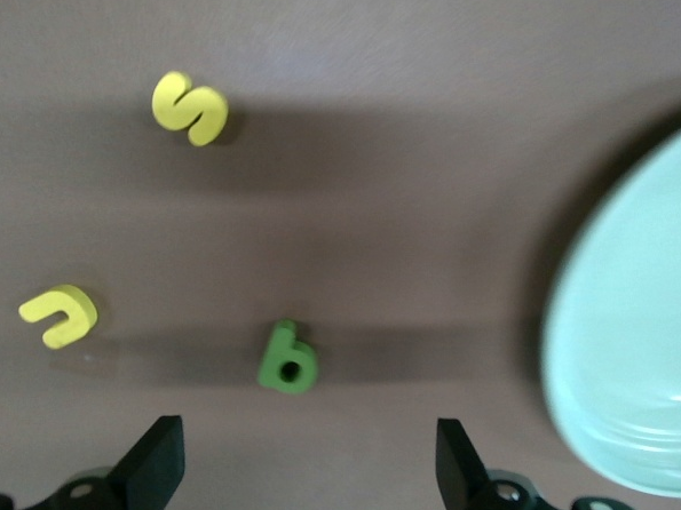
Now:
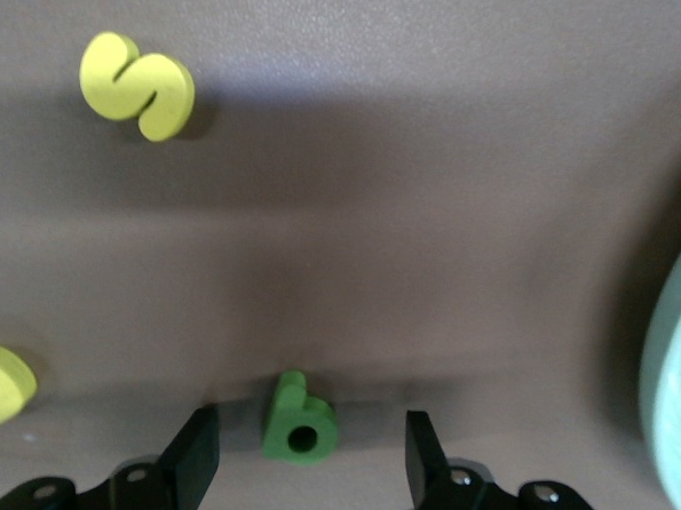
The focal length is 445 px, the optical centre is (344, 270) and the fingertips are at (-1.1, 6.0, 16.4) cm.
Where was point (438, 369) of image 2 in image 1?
[397, 328]
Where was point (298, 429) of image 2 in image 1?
[287, 363]
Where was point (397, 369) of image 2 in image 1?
[366, 325]
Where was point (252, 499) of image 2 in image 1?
[249, 419]
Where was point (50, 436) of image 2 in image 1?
[104, 358]
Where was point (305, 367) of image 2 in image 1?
[296, 317]
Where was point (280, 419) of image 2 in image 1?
[273, 355]
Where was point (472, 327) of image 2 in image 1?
[423, 297]
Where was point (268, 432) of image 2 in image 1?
[263, 365]
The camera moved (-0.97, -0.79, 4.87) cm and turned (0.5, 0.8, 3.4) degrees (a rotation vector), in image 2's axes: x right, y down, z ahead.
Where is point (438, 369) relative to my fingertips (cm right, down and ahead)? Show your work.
In image 1: (397, 328)
Lens distortion: small
With the camera's turn undone = (397, 328) rotated by (-0.5, -0.8, -3.4) degrees = (394, 329)
Parallax in x = 394 - 438 = -44 px
Pixels from centre = 394 - 344 = 50 px
Depth = (focal length · move right - pixels from centre · move ahead) / parallax = (445 · (-0.97) - 50 · 4.87) / (-44) = (-431.65 - 243.5) / (-44) = -675.15 / (-44) = 15.3 cm
Right of the camera = (x - centre x) · depth / focal length = (438 - 344) · 15.3 / 445 = 3.2 cm
Down from the camera = (y - centre y) · depth / focal length = (369 - 270) · 15.3 / 445 = 3.4 cm
From the fingertips = (right, down, depth) - fingertips = (3.2, 3.4, 15.3) - (-1.1, 6.0, 16.4) = (4.3, -2.6, -1.1) cm
Between the fingers? no
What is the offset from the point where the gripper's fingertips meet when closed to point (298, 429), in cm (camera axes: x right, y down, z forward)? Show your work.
In image 1: (287, 363)
Lens distortion: small
With the camera's turn undone = (287, 363) rotated by (-0.5, -0.8, -3.4) degrees = (286, 371)
Parallax in y = 371 - 429 = -58 px
Pixels from centre = 371 - 270 = 101 px
Depth = (focal length · move down - pixels from centre · move ahead) / parallax = (445 · (-0.79) - 101 · 4.87) / (-58) = (-351.55 - 491.87) / (-58) = -843.42 / (-58) = 14.5 cm
Right of the camera = (x - centre x) · depth / focal length = (298 - 344) · 14.5 / 445 = -1.5 cm
Down from the camera = (y - centre y) · depth / focal length = (429 - 270) · 14.5 / 445 = 5.2 cm
From the fingertips = (right, down, depth) - fingertips = (-1.5, 5.2, 14.5) - (-1.1, 6.0, 16.4) = (-0.4, -0.8, -1.9) cm
Between the fingers? yes
